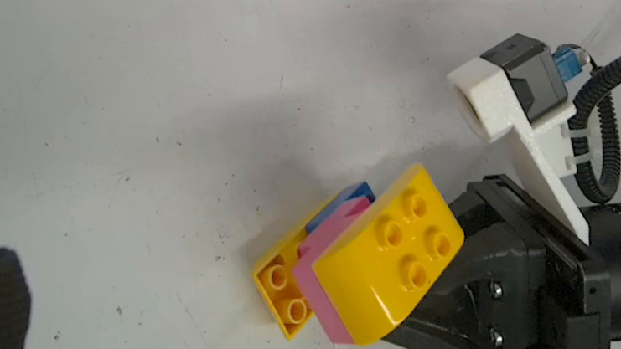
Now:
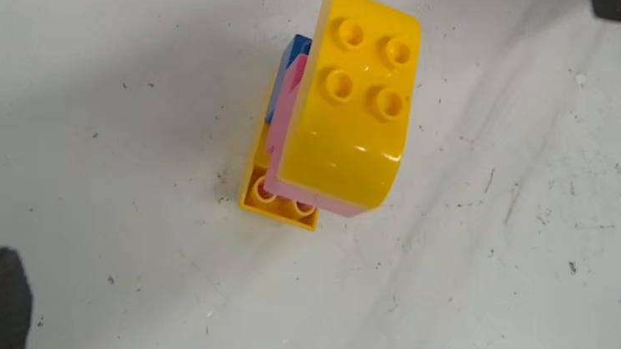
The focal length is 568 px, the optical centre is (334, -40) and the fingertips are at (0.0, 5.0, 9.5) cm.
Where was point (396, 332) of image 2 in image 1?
out of view
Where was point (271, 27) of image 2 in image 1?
[284, 111]
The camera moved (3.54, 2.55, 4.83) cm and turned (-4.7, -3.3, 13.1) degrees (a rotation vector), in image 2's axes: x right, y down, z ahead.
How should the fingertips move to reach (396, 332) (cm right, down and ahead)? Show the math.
In image 1: out of view, so can't triangulate
Depth ≈ 23.4 cm
Right of the camera ≈ 2.5 cm
Down from the camera ≈ 14.4 cm
Offset = (right, down, depth) - fingertips = (2.5, 14.4, 23.4) - (0.0, 5.0, 9.5) = (2.5, 9.4, 13.9) cm
Between the fingers? no
